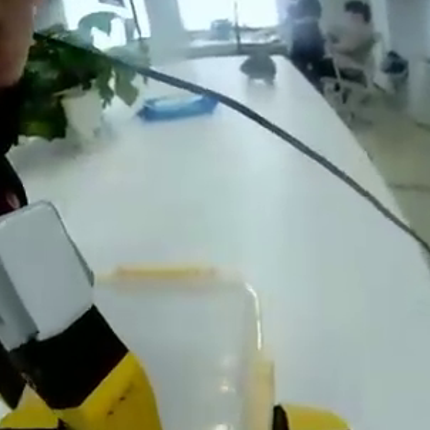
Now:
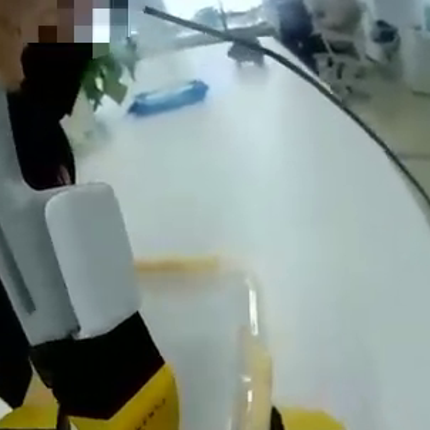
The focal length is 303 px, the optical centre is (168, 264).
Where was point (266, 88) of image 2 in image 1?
[274, 107]
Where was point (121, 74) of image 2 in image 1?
[133, 77]
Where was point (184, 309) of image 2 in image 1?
[181, 314]
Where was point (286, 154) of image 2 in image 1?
[289, 174]
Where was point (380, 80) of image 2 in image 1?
[385, 108]
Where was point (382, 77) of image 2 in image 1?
[386, 106]
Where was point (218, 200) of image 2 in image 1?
[220, 212]
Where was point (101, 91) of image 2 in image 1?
[113, 91]
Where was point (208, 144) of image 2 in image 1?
[214, 156]
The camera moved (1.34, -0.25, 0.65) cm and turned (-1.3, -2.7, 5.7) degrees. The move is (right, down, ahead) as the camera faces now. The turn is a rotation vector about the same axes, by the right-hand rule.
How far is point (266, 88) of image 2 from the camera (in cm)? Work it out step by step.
In image 1: (274, 107)
Lens distortion: too large to triangulate
Depth by eye ≈ 54.5 cm
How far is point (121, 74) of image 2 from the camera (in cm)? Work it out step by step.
In image 1: (133, 77)
Lens distortion: too large to triangulate
Depth by eye ≈ 59.5 cm
